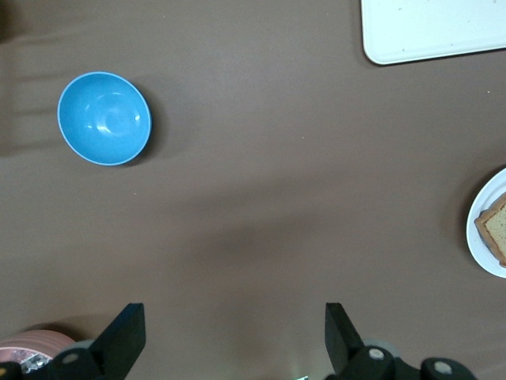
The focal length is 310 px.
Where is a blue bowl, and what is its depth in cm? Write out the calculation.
Position in the image: (104, 118)
Edge pixels: (104, 72), (104, 165)
Size in pixels = 165 - 72 = 93 px
Physical size: about 13.6 cm
Distance = focal length * physical size / size in pixels = 310 * 13.6 / 93 = 45.3 cm
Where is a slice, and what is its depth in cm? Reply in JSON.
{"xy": [491, 223], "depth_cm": 53.2}
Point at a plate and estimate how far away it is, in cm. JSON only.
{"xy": [494, 189], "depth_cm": 53.5}
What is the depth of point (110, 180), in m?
0.53
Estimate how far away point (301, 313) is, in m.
0.60
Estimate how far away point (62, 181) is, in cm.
52.5
